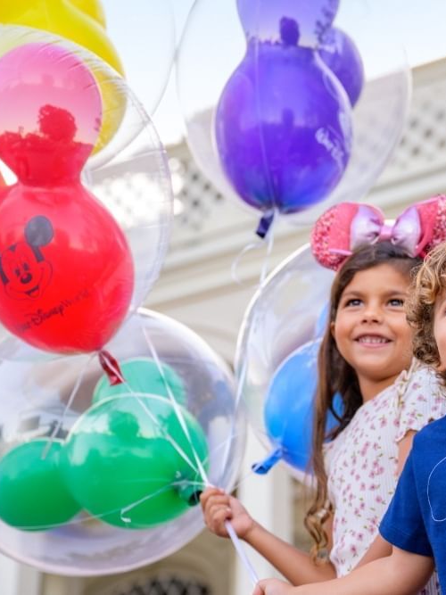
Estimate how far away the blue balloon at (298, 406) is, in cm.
261.7
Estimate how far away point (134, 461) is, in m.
2.438
